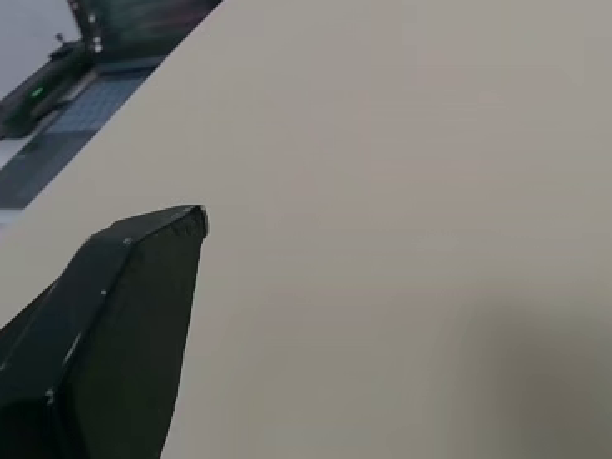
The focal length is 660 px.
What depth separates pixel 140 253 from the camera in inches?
3.12

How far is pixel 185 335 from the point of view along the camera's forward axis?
9.8cm

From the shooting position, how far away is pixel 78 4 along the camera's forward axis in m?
0.981

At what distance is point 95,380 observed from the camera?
0.068 m

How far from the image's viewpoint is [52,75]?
1008 millimetres

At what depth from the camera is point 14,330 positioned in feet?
0.226

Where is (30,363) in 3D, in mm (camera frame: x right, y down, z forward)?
(-26, 12, 65)

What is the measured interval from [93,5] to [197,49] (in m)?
0.658

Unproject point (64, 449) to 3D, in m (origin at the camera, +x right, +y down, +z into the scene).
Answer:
(-0.022, 0.021, 0.065)

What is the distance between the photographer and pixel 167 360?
0.088 meters

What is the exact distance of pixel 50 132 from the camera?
0.924 metres

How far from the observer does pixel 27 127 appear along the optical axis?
0.980 m

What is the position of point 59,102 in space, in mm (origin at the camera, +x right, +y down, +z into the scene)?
(-369, -193, 1009)
